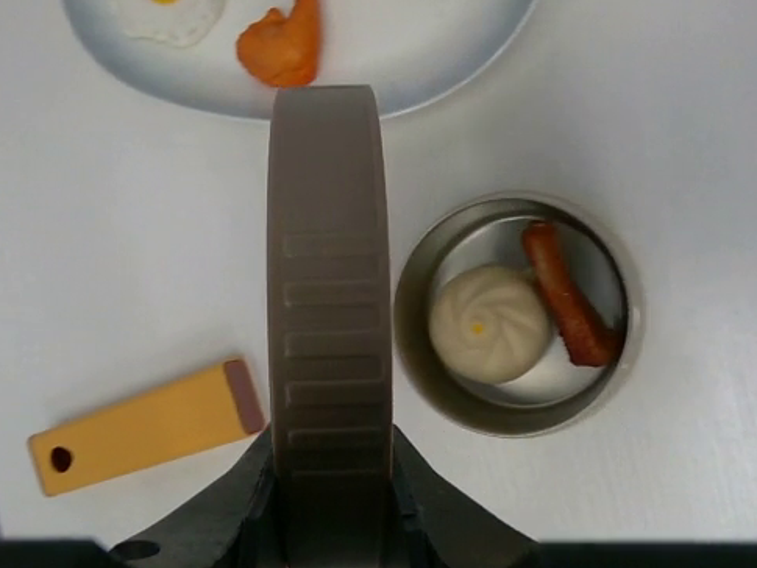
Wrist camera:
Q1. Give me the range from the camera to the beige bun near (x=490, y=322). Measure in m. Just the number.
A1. 0.286

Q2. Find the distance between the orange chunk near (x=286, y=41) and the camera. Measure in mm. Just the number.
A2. 332

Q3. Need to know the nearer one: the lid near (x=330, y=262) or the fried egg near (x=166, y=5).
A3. lid

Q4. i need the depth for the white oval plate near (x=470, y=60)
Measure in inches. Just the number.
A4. 11.6

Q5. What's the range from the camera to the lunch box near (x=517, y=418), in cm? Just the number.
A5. 30.7

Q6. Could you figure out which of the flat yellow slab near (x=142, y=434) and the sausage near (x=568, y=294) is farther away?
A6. flat yellow slab

